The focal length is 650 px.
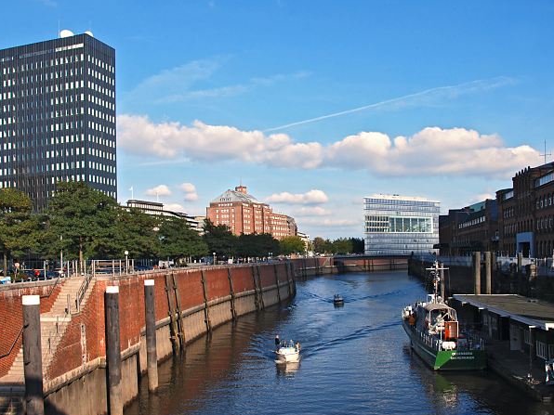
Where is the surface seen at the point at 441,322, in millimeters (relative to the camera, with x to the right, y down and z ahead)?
(13444, 9394, 52676)

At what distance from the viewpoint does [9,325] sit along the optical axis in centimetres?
3118

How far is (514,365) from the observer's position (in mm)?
45552

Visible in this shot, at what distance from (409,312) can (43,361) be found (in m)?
46.0

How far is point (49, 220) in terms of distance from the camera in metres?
64.6

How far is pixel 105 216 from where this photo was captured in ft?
207

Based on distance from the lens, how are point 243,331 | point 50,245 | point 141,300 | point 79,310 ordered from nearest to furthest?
point 79,310, point 141,300, point 50,245, point 243,331

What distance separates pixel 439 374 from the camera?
48.9 metres

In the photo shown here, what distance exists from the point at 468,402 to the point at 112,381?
21.9 metres

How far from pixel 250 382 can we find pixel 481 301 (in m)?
23.9

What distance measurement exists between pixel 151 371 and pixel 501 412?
22.3 m

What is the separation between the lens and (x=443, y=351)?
4879 centimetres

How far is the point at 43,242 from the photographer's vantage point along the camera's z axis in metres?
60.6

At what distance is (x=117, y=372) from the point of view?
117 ft

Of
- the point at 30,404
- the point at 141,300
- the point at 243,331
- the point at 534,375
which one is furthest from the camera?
the point at 243,331

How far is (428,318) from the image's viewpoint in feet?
182

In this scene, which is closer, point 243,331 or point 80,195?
point 80,195

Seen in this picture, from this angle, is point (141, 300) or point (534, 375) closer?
point (534, 375)

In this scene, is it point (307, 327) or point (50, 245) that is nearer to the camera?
point (50, 245)

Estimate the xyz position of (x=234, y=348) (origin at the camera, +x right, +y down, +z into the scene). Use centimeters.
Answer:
(-415, 1387, 6367)

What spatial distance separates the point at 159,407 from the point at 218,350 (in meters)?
22.3

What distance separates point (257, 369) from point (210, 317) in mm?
23744

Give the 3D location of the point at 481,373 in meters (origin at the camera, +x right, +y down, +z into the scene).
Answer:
(15.10, 12.26, 47.56)
